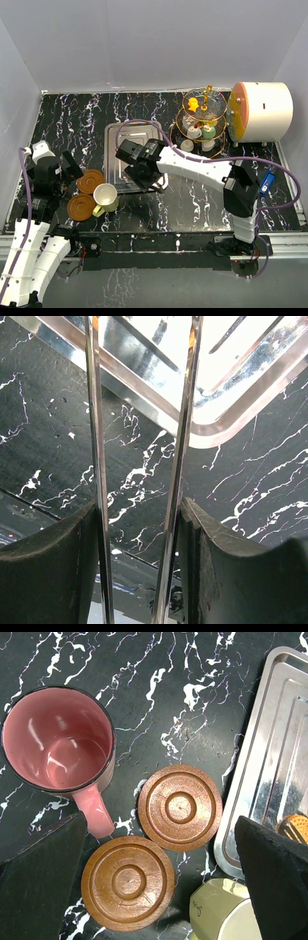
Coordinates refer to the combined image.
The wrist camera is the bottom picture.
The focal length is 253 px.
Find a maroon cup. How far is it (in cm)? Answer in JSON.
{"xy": [58, 738], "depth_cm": 28.5}
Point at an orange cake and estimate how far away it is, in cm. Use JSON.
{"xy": [297, 828], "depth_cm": 32.9}
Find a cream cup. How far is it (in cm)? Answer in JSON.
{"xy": [218, 914], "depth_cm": 22.0}
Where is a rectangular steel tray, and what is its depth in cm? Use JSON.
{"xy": [269, 760], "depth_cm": 36.0}
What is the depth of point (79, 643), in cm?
32.7
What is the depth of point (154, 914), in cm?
29.4
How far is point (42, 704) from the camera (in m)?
0.208
